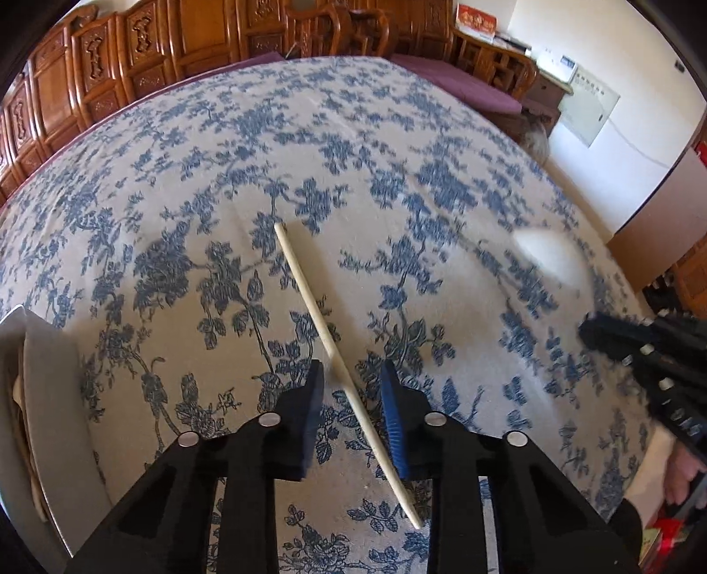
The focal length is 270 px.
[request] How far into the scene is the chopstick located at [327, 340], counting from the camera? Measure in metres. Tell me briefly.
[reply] Looking through the camera, the chopstick located at [327, 340] is about 0.140 m away.
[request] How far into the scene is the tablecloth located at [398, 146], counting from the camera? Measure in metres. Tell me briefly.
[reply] Looking through the camera, the tablecloth located at [398, 146] is about 0.231 m away.
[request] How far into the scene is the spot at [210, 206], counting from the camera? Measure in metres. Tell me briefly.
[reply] Looking through the camera, the spot at [210, 206] is about 0.175 m away.
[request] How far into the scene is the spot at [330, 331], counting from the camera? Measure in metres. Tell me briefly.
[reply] Looking through the camera, the spot at [330, 331] is about 0.143 m away.
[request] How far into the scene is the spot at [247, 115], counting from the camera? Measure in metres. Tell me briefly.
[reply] Looking through the camera, the spot at [247, 115] is about 0.244 m away.
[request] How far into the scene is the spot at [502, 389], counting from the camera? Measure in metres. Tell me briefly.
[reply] Looking through the camera, the spot at [502, 389] is about 0.136 m away.
